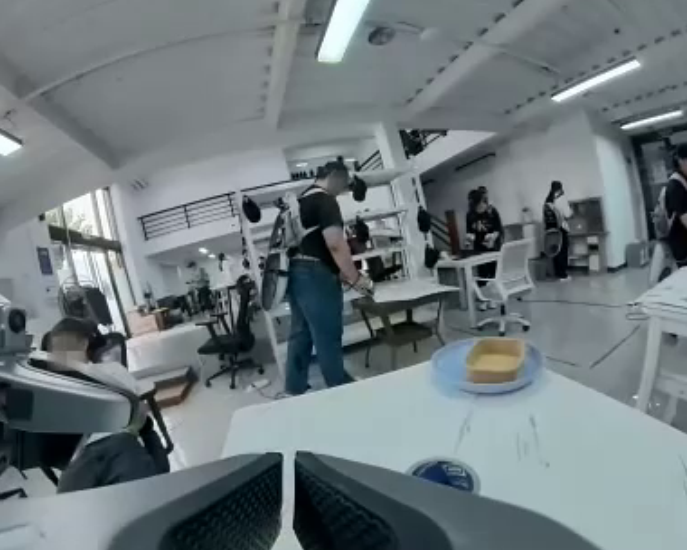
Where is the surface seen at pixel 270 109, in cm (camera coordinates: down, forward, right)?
(-184.4, 277.3, -72.7)

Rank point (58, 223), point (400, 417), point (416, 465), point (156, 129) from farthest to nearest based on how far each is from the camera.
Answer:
point (58, 223)
point (156, 129)
point (400, 417)
point (416, 465)

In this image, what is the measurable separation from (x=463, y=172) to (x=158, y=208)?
250.31 inches

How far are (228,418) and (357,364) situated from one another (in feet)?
4.206

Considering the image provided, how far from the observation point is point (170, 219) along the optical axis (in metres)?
4.782

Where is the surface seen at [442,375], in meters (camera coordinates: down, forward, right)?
(0.214, 0.577, 0.224)

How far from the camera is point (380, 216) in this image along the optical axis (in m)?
3.170

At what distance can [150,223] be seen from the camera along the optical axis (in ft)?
15.252

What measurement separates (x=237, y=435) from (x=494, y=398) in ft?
1.710

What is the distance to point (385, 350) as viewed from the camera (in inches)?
110.70

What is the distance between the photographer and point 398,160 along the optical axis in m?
3.479

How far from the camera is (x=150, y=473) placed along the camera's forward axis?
0.653m

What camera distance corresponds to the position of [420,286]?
2.437 metres

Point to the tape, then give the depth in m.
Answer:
(445, 476), 0.294 m

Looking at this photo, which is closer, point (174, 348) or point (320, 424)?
point (320, 424)

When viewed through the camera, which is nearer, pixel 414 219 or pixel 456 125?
pixel 414 219

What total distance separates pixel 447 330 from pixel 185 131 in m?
3.729

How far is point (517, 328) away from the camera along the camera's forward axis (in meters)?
2.608
